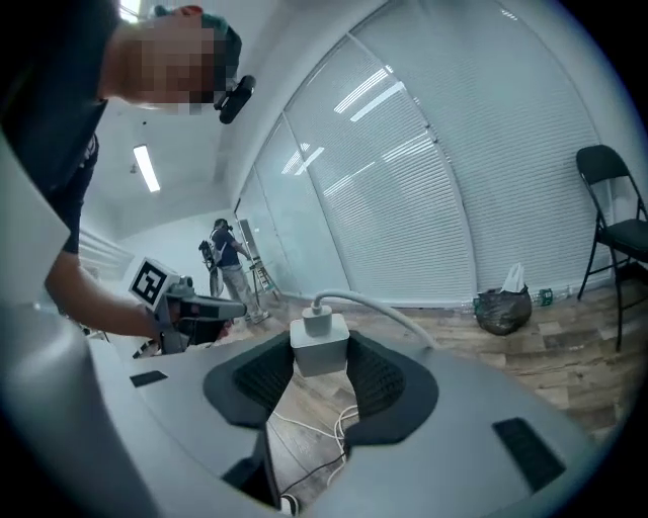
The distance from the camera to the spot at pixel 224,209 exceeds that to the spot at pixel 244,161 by 1.28 m.
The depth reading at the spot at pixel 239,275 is 2.12 m.
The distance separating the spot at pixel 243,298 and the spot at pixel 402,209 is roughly 2.33 m.
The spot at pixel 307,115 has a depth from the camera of 1.25 m.
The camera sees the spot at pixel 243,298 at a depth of 2.13 m.
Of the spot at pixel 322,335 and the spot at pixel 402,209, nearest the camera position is the spot at pixel 322,335.
